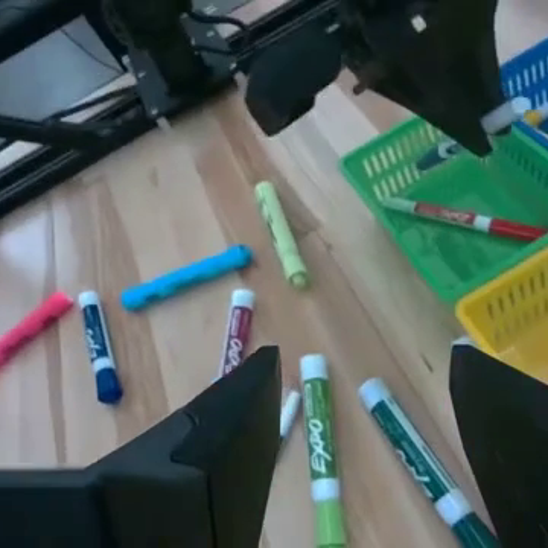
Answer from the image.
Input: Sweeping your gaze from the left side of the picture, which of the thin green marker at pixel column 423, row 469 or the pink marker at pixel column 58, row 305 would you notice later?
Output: the thin green marker
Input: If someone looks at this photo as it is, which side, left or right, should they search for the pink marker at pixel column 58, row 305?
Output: left
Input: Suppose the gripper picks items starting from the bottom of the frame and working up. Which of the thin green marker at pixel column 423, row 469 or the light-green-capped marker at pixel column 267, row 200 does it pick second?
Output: the light-green-capped marker
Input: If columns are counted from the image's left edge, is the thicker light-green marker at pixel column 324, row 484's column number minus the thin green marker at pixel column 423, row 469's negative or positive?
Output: negative
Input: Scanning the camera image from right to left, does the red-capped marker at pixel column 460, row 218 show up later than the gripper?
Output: no
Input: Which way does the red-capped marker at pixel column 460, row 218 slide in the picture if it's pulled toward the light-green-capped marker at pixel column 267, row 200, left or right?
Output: left
